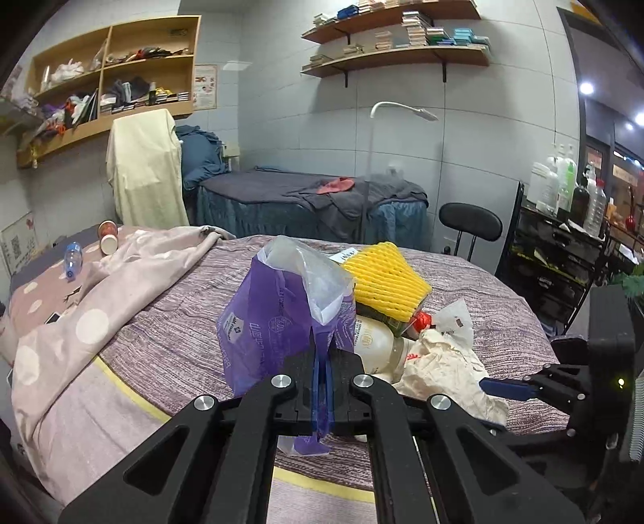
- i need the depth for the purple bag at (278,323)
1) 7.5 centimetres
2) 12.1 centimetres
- 2
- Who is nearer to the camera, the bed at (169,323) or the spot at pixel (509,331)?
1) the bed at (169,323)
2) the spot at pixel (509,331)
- 2
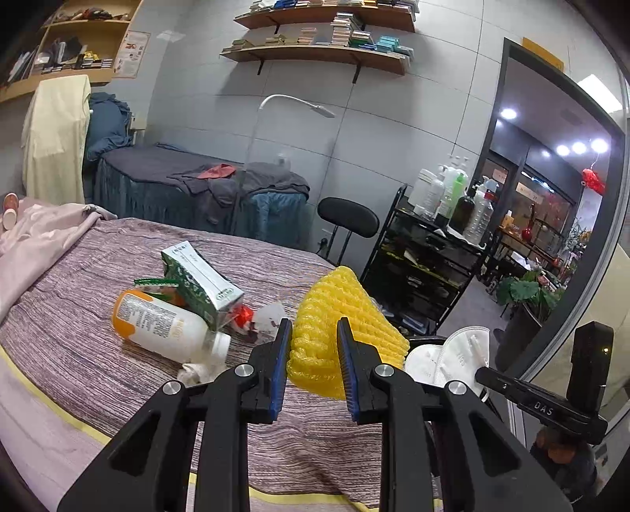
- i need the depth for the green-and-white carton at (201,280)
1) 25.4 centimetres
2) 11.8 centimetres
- 1
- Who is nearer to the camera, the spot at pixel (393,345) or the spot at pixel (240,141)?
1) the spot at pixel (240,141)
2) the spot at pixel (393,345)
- 2
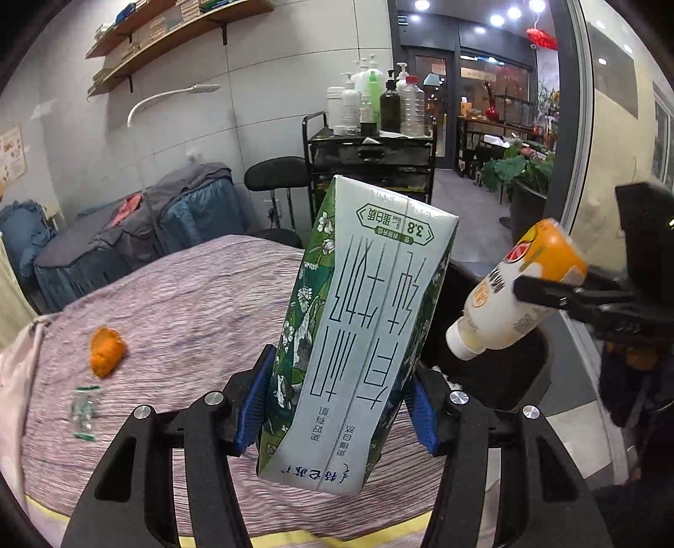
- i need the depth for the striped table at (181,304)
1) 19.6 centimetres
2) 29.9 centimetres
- 2
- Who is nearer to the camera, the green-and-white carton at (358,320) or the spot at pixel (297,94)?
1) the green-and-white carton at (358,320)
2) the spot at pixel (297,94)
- 1
